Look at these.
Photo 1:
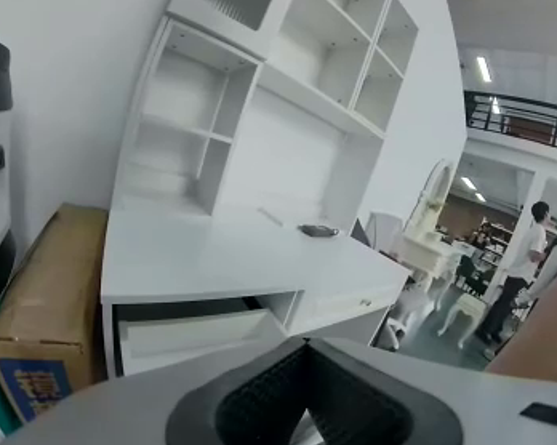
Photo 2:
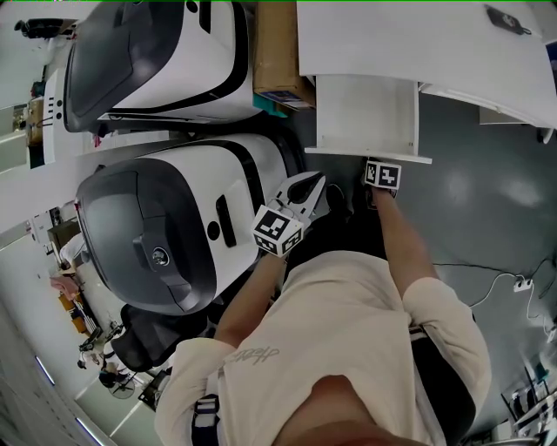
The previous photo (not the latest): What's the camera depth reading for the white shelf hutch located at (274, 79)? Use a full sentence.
The white shelf hutch located at (274, 79) is at a depth of 759 millimetres.
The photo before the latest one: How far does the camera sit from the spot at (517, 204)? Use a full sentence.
The spot at (517, 204) lies at roughly 3908 millimetres from the camera.
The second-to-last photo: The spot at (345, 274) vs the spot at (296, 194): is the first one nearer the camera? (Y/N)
Y
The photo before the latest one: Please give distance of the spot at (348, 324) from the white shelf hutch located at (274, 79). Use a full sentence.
A string stretched from the spot at (348, 324) to the white shelf hutch located at (274, 79) would measure 1036 millimetres.
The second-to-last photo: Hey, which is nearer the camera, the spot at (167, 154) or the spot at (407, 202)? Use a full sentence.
For the spot at (167, 154) versus the spot at (407, 202), closer to the camera is the spot at (167, 154).
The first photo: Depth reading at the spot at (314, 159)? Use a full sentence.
The distance from the camera to the spot at (314, 159) is 1188 millimetres.
